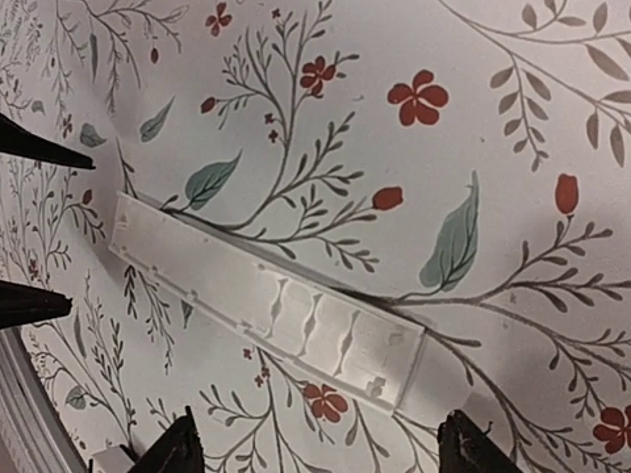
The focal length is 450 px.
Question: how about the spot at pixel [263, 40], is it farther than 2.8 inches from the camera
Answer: yes

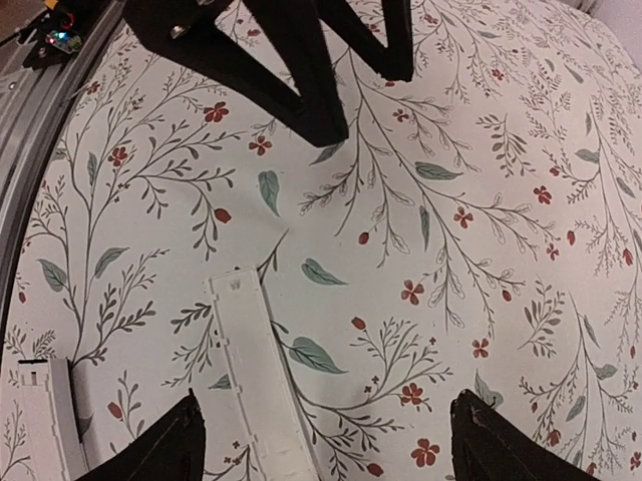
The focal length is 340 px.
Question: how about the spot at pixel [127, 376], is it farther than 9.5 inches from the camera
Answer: no

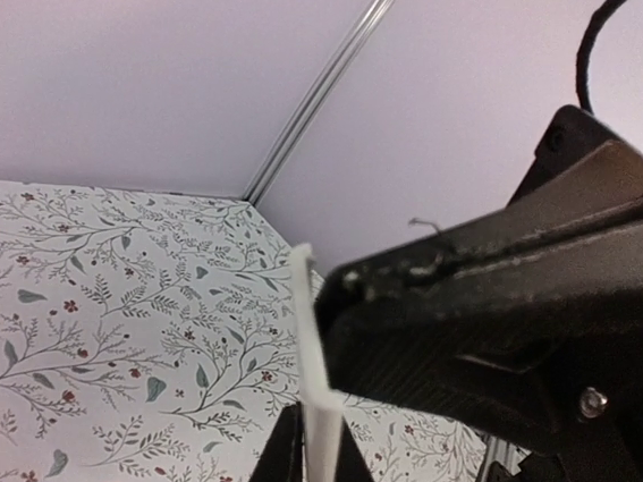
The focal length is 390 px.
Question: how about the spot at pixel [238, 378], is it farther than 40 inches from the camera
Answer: no

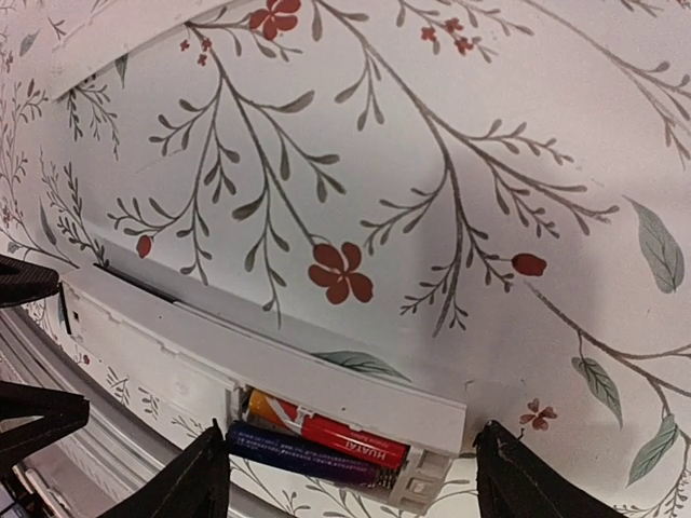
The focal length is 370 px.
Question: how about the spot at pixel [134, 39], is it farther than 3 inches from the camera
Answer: yes

